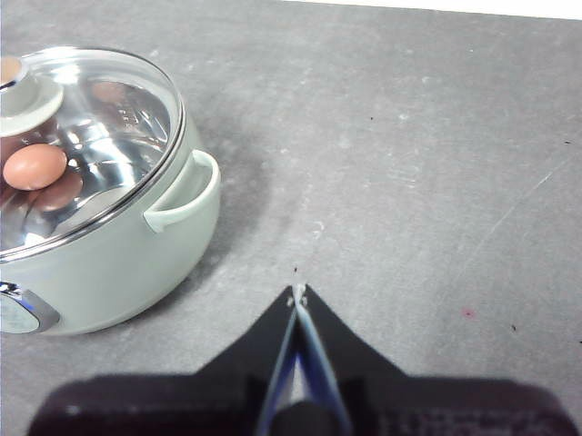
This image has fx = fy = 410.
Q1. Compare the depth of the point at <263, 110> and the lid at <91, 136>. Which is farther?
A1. point at <263, 110>

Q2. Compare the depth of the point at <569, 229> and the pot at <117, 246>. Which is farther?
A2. point at <569, 229>

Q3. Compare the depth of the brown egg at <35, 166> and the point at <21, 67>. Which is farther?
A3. brown egg at <35, 166>

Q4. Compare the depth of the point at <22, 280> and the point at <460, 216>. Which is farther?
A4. point at <460, 216>

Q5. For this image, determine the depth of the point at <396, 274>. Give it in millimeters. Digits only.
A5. 386

